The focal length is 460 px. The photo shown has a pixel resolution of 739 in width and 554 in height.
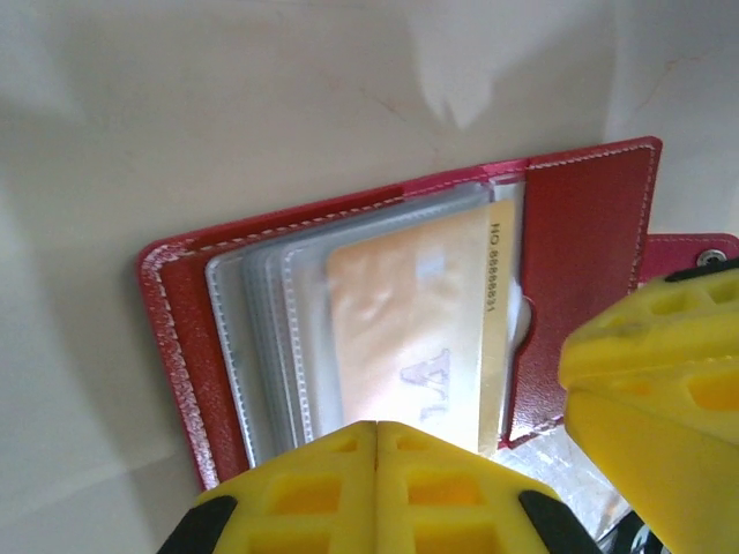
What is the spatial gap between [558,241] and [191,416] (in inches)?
4.39

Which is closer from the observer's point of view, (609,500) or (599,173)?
(599,173)

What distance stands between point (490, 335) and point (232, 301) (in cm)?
7.5

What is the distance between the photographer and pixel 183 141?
0.079 meters

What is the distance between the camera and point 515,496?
0.204ft

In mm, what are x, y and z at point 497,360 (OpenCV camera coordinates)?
(38, 25, 137)

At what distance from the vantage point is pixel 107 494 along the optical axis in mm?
91

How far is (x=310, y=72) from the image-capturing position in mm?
87

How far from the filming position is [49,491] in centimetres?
8.5

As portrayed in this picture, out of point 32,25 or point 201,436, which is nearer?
point 32,25

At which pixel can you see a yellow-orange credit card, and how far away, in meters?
[417,312], 0.105 meters

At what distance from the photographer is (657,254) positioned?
0.176 meters

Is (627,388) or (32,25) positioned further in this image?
(627,388)

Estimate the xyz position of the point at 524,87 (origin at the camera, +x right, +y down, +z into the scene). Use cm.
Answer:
(4.1, -5.0, 12.0)

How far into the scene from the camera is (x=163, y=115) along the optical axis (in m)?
0.075

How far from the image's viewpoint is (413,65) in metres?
0.099

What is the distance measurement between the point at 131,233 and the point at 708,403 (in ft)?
0.372

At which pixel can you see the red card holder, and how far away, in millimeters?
(589, 231), 144 millimeters
